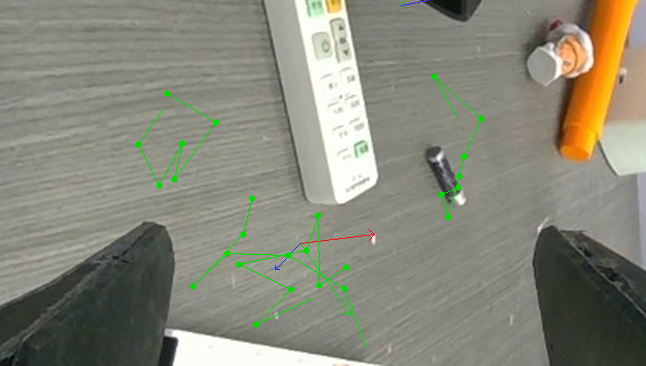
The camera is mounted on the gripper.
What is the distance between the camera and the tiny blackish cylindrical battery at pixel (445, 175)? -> 43.6 cm
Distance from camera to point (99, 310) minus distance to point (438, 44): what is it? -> -33.7 cm
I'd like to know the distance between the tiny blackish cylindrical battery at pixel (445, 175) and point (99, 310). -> 34.6 cm
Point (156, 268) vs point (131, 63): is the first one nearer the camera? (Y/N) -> Y
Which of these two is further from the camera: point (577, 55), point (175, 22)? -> Point (577, 55)
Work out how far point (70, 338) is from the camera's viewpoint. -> 9.7 cm
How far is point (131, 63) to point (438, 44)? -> 22.8 cm
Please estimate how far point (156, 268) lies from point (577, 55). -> 48.5 cm
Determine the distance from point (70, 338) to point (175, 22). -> 20.7 cm
